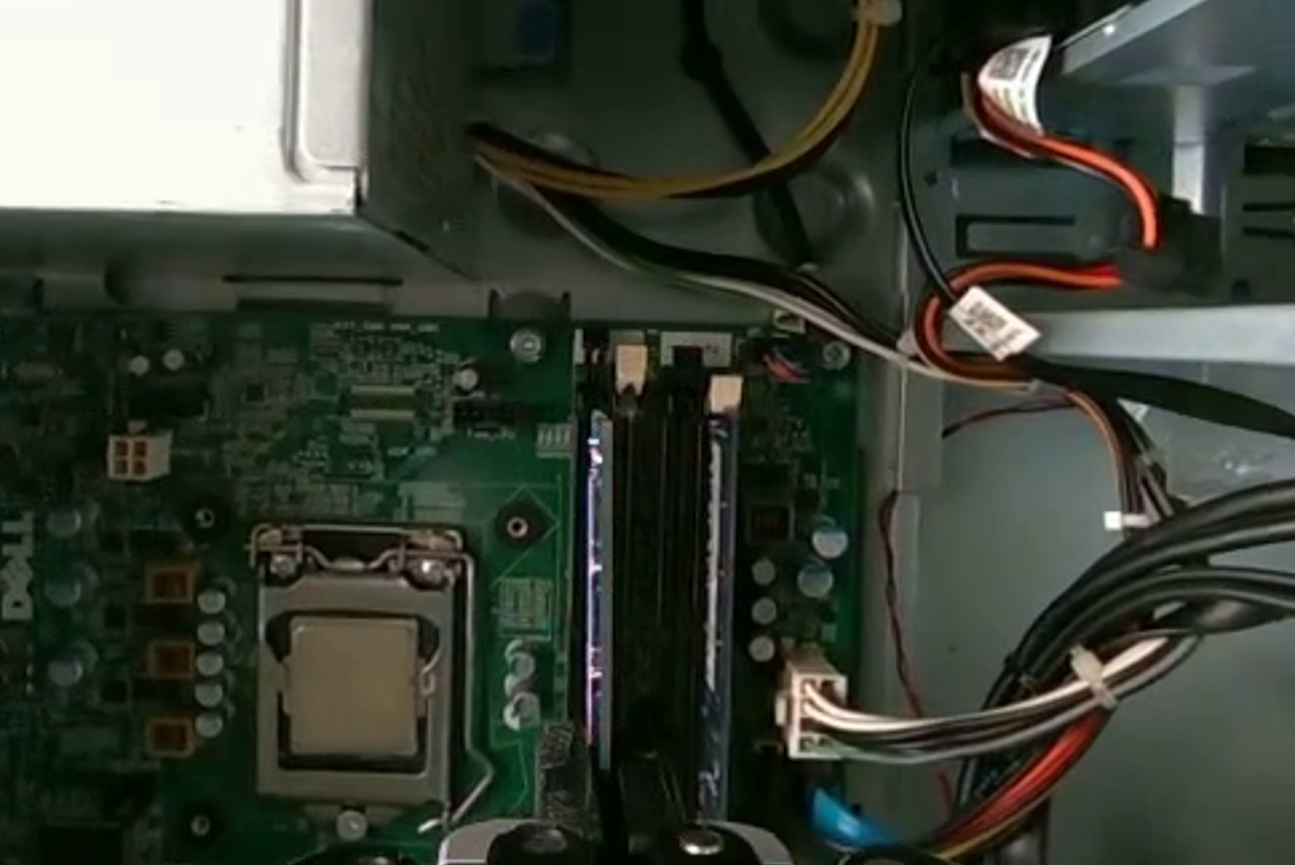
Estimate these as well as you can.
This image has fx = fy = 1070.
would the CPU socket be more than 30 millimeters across Yes
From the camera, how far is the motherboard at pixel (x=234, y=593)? Looks like 253 millimeters.
